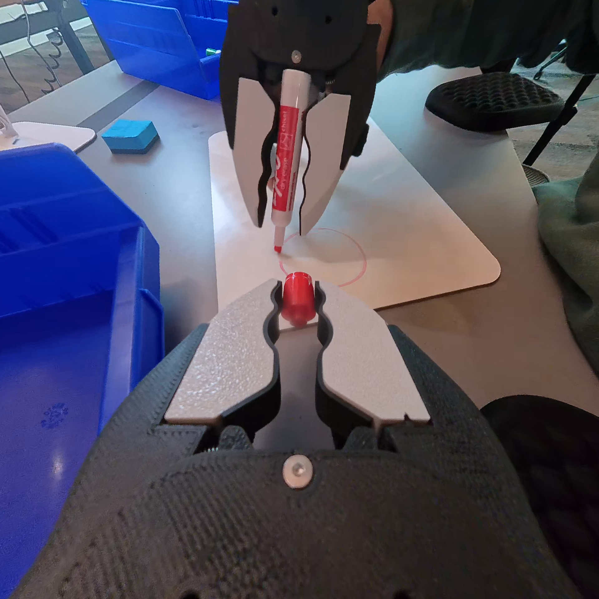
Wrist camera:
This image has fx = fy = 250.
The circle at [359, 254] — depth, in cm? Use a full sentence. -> The range from the camera to the circle at [359, 254] is 22.0 cm.
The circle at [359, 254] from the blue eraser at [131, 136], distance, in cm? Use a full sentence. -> The circle at [359, 254] and the blue eraser at [131, 136] are 32.2 cm apart.
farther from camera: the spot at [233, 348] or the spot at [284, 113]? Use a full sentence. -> Between the spot at [233, 348] and the spot at [284, 113], the one lying at greater depth is the spot at [284, 113].
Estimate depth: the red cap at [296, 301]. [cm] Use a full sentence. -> The red cap at [296, 301] lies at roughly 12.6 cm from the camera.
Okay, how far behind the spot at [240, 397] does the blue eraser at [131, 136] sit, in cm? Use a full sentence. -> The blue eraser at [131, 136] is more remote from the camera than the spot at [240, 397] by 24.5 cm.
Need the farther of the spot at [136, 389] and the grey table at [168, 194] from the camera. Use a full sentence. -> Between the spot at [136, 389] and the grey table at [168, 194], the one lying at greater depth is the grey table at [168, 194].
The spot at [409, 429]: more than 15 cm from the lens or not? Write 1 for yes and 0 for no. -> 0
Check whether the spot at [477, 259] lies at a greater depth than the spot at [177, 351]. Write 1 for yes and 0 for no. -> 1
